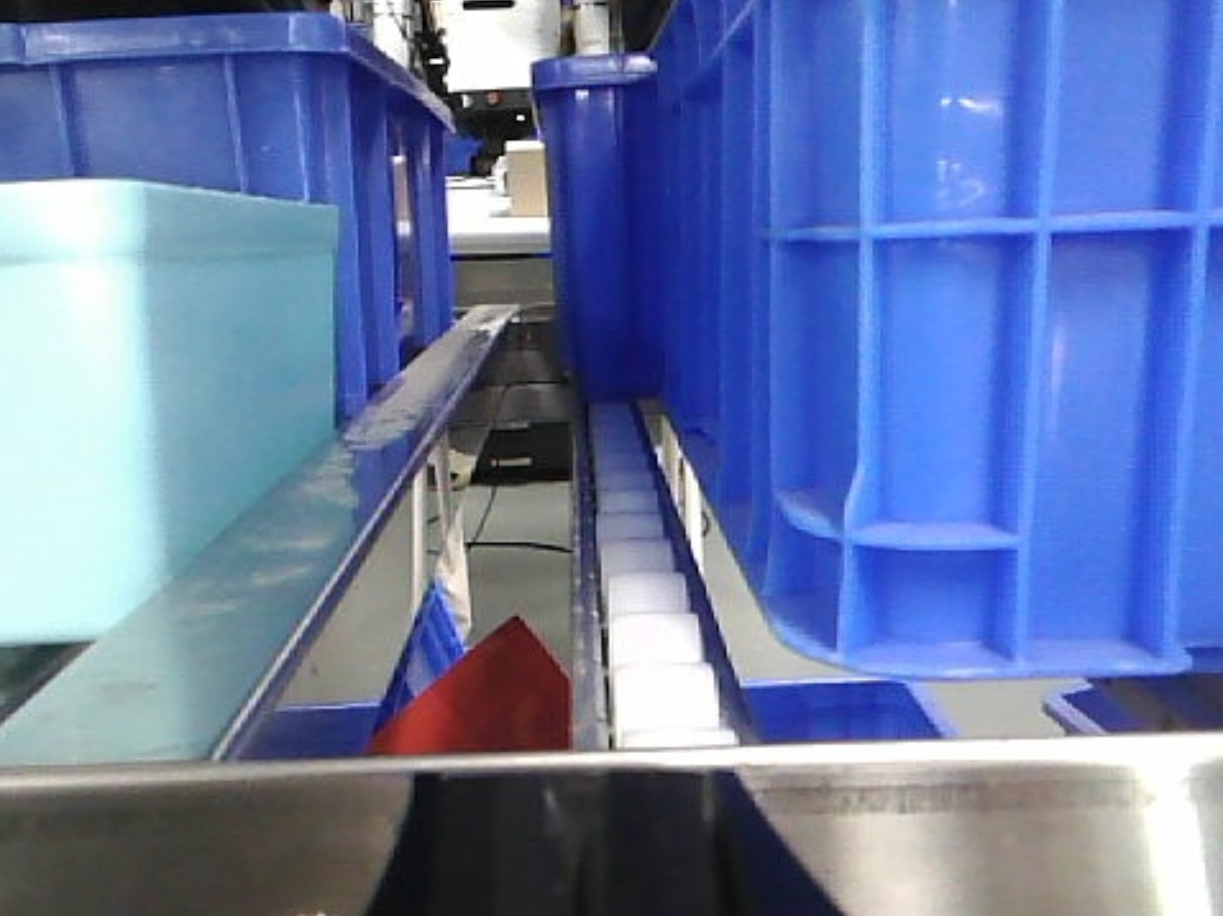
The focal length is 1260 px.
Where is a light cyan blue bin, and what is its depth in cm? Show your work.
Location: (24, 390)
Opposite edges: (43, 182), (43, 640)
Apparent size = 640 - 182 = 458 px
Real size ≈ 10.0 cm
Depth = focal length * real size / apparent size = 1260 * 10.0 / 458 = 27.5 cm
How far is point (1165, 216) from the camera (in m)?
0.215
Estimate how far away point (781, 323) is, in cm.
27.1
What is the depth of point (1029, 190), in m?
0.216
